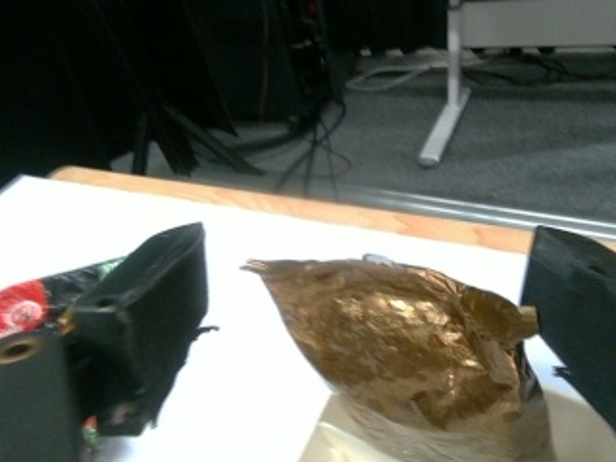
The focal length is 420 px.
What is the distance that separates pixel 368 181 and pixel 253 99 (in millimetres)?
532

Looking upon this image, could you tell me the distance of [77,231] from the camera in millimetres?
502

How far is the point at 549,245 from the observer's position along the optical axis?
8.6 centimetres

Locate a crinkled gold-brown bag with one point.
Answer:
[397, 337]

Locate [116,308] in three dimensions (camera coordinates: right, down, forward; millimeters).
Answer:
(-29, 12, 64)

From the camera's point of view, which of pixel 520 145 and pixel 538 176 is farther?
pixel 520 145

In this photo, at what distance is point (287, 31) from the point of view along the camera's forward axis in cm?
154.0

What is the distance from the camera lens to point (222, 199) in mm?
509

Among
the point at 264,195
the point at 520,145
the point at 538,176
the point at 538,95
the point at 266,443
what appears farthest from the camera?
the point at 538,95

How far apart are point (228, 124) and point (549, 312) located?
159.2 centimetres

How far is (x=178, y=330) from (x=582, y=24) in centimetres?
161.3

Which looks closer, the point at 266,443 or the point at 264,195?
the point at 266,443

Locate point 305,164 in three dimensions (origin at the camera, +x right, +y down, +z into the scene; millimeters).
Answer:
(-9, -253, 1596)

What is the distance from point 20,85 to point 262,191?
78.8cm

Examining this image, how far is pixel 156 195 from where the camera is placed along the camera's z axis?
52.5 centimetres

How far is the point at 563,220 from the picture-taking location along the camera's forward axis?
1.136m

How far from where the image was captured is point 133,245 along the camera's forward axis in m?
0.462

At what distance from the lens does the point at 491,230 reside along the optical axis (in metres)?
0.380
